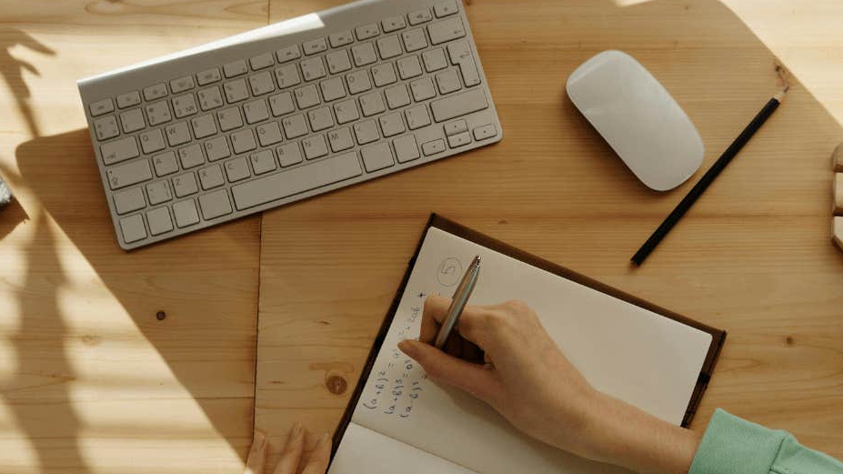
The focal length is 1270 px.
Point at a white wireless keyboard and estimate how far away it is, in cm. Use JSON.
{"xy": [289, 113], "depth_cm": 90.2}
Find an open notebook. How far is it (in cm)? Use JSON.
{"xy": [490, 471], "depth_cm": 82.3}
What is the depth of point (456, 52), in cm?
92.0
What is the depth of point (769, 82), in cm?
93.0
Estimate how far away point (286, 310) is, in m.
0.869
